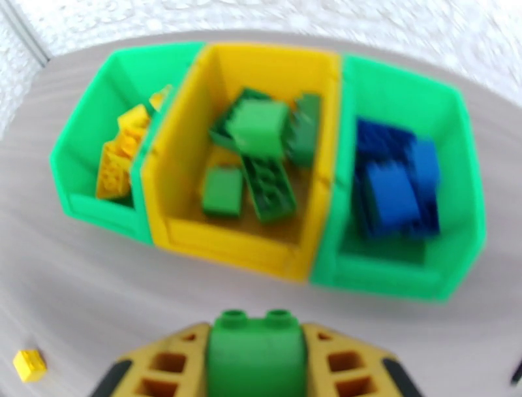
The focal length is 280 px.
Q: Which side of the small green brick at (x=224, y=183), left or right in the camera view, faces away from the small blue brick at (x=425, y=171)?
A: Left.
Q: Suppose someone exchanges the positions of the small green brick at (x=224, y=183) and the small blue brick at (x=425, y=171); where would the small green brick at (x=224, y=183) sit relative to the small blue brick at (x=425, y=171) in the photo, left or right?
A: Right.
